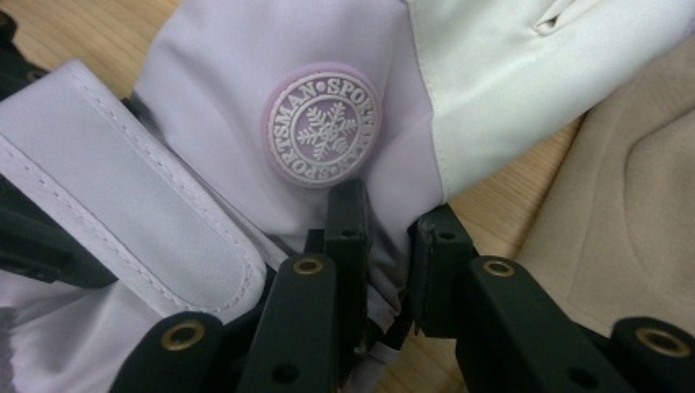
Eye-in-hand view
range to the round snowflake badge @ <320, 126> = 8.1 cm
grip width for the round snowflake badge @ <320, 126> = 2.7 cm
